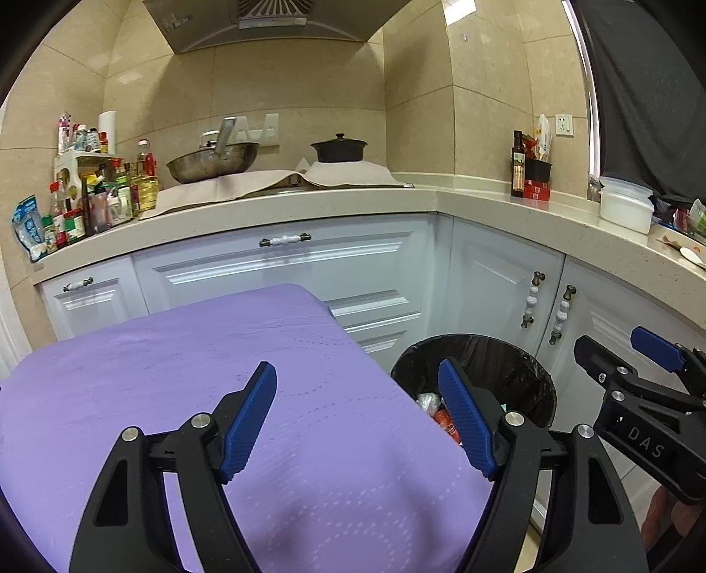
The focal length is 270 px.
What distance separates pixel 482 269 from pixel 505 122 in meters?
0.634

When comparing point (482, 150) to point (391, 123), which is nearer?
point (482, 150)

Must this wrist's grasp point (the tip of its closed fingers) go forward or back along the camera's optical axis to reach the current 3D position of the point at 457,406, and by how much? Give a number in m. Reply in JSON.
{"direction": "back", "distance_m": 0.037}

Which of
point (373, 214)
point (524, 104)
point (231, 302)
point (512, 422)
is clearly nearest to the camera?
point (512, 422)

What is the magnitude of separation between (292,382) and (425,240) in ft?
1.909

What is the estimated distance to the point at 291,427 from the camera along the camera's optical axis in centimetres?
22.8

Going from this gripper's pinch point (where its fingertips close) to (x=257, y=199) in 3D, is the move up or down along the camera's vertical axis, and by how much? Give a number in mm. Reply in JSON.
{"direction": "up", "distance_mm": 244}

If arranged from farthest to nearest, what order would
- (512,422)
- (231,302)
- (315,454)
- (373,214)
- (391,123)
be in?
(391,123)
(373,214)
(231,302)
(315,454)
(512,422)

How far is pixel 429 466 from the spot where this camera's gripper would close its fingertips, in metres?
0.137

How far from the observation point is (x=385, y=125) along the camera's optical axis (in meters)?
1.075

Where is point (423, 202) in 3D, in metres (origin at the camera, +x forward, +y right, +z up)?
(0.664, 0.173, 0.247)

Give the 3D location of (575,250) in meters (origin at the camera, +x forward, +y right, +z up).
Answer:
(0.329, 0.353, 0.075)

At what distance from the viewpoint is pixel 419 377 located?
19.01 inches

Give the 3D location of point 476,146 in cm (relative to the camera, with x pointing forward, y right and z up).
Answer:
(73.7, 39.8, 49.8)

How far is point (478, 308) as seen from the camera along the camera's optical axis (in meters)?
0.636

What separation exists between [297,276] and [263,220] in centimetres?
16.7

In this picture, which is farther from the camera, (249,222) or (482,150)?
(482,150)

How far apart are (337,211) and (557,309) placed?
1.685 ft

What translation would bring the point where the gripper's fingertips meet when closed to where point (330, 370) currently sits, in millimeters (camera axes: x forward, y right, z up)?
(174, -31, -52)

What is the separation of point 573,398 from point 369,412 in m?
0.434

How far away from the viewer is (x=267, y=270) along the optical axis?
2.037ft

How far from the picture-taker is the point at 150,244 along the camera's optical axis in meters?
0.472

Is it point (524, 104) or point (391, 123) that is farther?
point (391, 123)

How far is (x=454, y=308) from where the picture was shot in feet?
2.406

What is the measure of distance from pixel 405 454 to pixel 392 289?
59.0cm

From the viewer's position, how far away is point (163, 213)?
0.502 meters

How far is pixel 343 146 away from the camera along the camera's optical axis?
788mm
